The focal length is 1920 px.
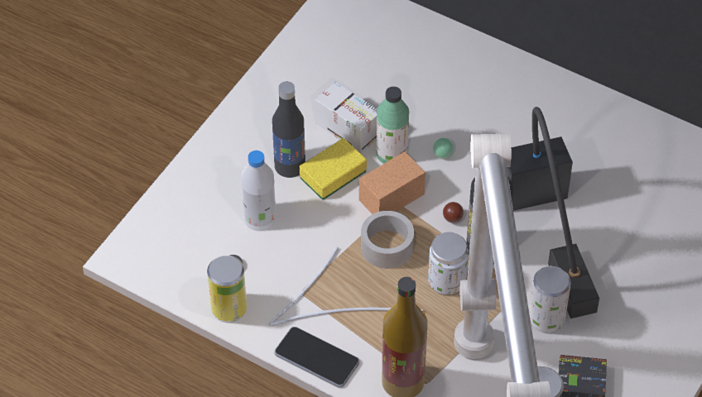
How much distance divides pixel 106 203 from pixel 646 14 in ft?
4.924

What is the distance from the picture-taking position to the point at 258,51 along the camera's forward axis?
4815mm

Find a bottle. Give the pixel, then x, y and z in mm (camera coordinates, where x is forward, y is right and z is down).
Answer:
(404, 344), at (3236, 90, 246)

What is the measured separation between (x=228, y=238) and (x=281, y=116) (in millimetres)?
252

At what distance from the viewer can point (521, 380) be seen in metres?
2.783

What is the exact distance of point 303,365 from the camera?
3411mm

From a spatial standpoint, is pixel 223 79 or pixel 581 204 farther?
pixel 223 79

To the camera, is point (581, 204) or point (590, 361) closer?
point (590, 361)

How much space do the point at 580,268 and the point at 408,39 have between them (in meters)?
0.676

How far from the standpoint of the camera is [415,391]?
11.046ft

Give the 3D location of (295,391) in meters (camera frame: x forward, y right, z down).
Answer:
(4.212, -0.123, 0.424)

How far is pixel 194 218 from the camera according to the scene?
361.9 centimetres

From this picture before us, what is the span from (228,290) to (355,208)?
0.358 meters

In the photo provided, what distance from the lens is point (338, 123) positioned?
369.4 centimetres

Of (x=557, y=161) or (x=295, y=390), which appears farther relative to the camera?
(x=295, y=390)

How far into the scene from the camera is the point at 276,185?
3.666 meters

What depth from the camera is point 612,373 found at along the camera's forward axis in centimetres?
341.0

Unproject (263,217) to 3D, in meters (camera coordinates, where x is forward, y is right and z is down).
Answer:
(3.568, -0.162, 0.035)
